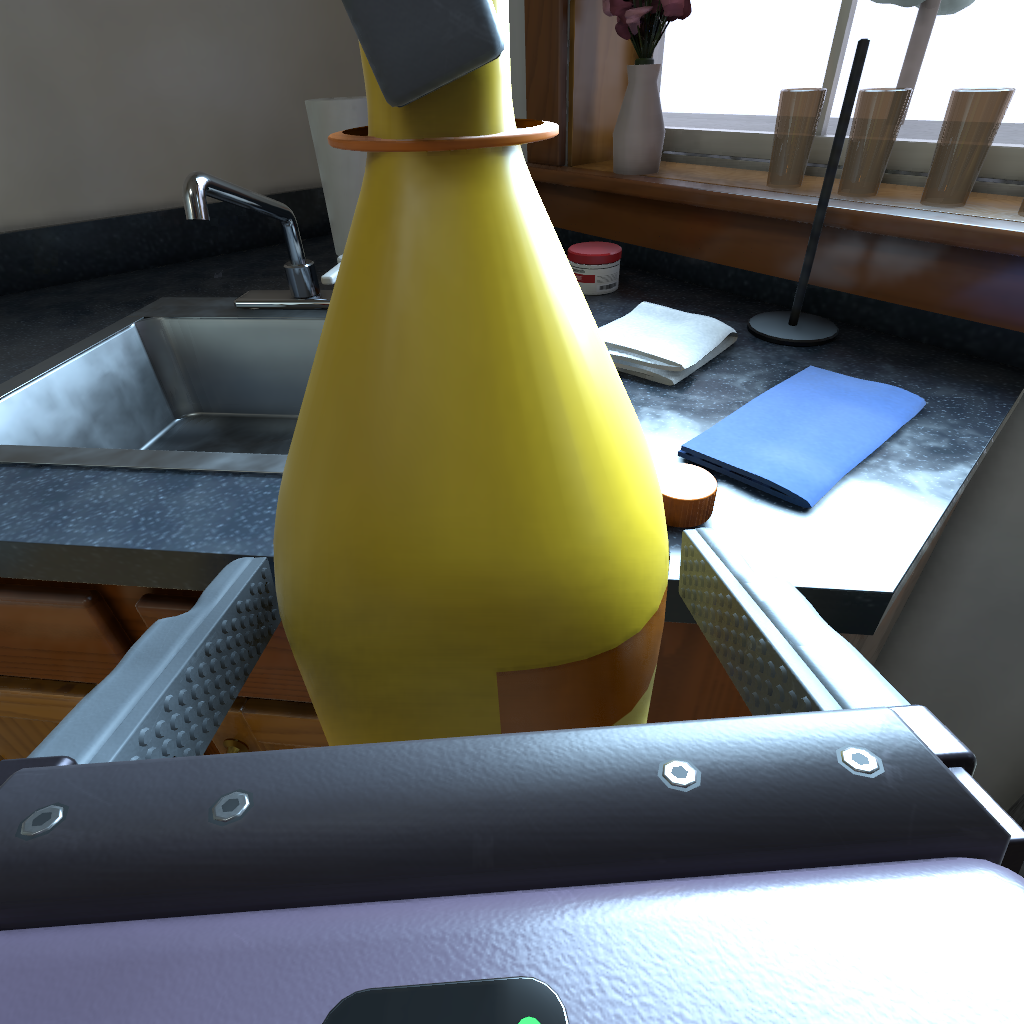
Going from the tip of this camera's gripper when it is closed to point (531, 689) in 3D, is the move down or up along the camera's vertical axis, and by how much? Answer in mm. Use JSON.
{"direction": "down", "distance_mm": 18}

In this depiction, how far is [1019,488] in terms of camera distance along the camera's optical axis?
25.63 inches

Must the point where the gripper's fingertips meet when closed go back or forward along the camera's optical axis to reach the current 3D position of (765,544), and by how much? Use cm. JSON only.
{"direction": "forward", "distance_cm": 23.5}

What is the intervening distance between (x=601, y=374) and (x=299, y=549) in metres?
0.070

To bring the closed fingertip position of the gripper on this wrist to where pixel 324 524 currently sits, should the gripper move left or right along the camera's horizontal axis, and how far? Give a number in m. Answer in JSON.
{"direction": "left", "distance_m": 0.027}

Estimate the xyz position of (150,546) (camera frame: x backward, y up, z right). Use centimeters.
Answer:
(-42.1, -2.5, -25.7)

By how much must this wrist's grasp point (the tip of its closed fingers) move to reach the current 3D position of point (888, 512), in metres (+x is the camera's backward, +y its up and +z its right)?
(-0.257, 0.017, 0.277)

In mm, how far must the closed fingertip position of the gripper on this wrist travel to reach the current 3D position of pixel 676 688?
384

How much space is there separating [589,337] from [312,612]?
0.257ft

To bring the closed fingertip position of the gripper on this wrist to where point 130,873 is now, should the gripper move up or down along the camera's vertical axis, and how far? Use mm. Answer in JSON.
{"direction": "down", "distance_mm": 19}

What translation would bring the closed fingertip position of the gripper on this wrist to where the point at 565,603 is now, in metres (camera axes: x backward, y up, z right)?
(0.050, 0.000, 0.019)

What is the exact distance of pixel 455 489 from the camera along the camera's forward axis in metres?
0.109

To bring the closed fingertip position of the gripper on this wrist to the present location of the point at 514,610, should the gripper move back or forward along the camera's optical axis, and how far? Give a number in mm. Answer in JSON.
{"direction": "back", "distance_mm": 52}

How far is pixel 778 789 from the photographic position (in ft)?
0.211

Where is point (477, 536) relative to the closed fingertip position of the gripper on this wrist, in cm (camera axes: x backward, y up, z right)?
(5.3, 1.3, 0.3)

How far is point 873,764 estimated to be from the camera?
2.62 inches

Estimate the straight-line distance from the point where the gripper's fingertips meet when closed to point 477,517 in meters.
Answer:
0.056

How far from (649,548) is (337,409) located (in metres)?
0.068

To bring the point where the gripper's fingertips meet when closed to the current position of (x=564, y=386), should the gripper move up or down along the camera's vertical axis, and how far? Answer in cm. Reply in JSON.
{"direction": "up", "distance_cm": 4.1}

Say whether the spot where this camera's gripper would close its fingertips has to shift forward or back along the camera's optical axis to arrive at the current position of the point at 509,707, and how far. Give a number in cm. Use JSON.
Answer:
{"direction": "back", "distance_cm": 4.2}
